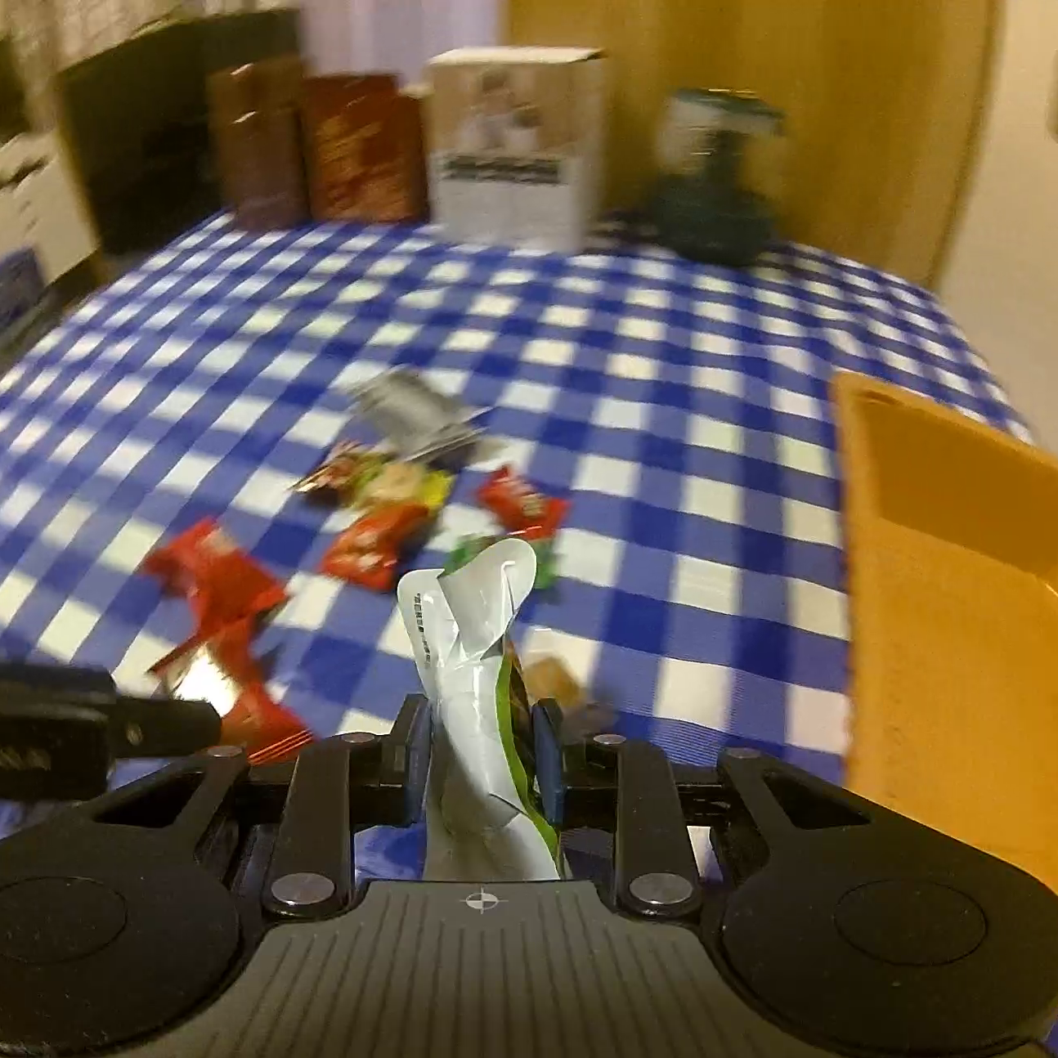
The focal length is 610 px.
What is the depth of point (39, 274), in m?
0.73
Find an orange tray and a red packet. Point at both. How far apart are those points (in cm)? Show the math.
Orange tray: pixel (988, 562), depth ≈ 25.8 cm
Red packet: pixel (521, 507), depth ≈ 27.2 cm
Offset across the image ≈ 27.1 cm
Depth offset = 27.2 - 25.8 = 1.4 cm
Straight-line distance = √(offset across the image² + depth offset²) = √(27.1² + 1.4²) = 27.1 cm
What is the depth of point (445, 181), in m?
0.48
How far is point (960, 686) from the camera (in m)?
0.21
